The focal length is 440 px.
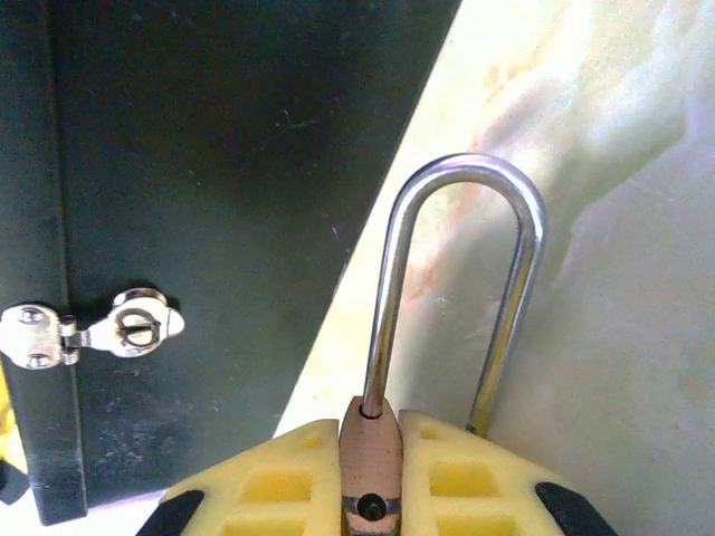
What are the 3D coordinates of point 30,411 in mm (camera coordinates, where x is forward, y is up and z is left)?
(115, -38, 89)

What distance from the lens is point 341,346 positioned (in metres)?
0.14

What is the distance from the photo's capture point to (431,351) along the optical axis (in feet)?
0.33

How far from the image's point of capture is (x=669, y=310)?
5.7cm

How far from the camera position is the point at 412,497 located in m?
0.06

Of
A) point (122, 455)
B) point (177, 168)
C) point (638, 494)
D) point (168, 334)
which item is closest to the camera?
point (638, 494)

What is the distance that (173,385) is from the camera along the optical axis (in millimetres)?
133

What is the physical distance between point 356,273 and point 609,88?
7.9 centimetres

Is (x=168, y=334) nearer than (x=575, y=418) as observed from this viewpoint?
No

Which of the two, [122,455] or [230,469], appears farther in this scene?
[122,455]

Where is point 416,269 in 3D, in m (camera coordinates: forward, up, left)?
(0.103, 0.000, -0.013)

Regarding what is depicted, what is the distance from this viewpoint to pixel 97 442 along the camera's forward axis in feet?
0.45

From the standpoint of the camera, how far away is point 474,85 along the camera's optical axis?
86 mm

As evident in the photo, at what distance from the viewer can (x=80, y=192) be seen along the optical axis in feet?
0.27

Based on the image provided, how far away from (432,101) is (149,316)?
85 mm

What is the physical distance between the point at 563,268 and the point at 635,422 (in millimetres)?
25

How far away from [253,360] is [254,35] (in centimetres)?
9.8

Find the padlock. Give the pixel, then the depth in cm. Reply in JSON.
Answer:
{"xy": [370, 451], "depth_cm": 7.8}
